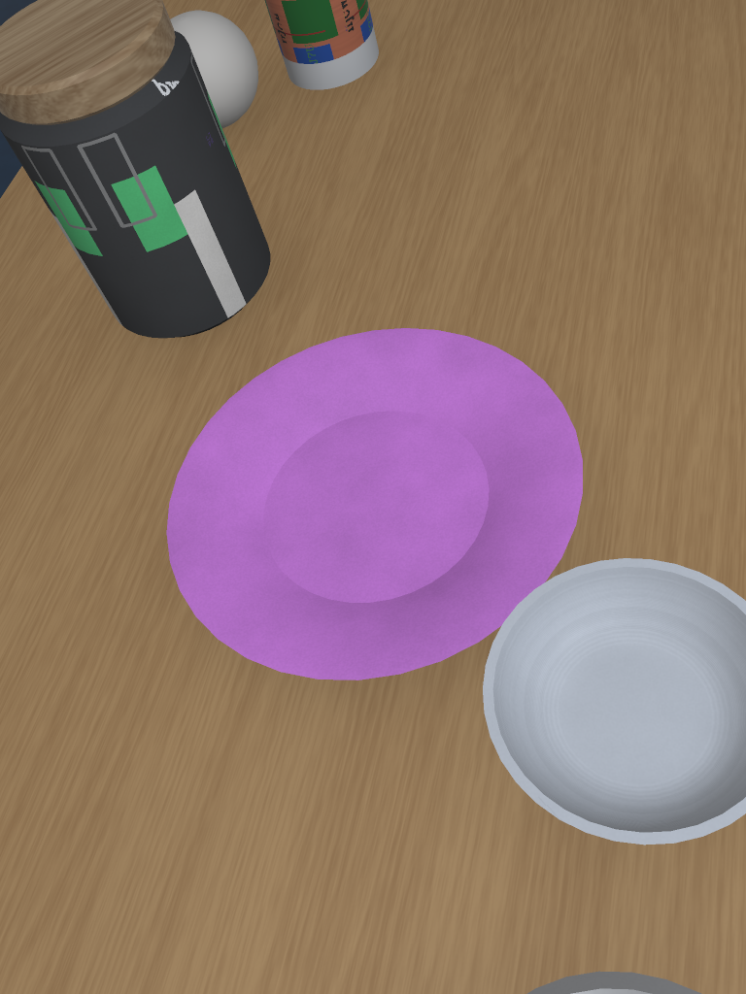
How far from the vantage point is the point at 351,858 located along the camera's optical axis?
0.888 ft

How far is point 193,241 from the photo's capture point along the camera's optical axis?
14.66 inches

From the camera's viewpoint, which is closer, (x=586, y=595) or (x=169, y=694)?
(x=586, y=595)

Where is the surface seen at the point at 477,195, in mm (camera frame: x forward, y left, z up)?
(425, -47, 136)

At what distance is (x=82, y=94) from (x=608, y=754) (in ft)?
0.890

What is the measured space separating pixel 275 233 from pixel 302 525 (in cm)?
17.1

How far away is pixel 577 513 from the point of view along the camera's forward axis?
0.990ft

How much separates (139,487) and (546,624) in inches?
6.79

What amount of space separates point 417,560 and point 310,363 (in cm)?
9.7

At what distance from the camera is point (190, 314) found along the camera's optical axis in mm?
397

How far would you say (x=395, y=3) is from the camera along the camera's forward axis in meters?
0.536

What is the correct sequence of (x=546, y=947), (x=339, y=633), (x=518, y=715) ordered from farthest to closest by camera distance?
1. (x=339, y=633)
2. (x=518, y=715)
3. (x=546, y=947)

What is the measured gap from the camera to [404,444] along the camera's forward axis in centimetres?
34.7

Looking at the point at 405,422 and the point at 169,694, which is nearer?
the point at 169,694

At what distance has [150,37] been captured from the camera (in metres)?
0.323

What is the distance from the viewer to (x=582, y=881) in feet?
0.832

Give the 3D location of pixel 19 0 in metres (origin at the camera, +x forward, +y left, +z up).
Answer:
(2.571, 0.964, 1.356)
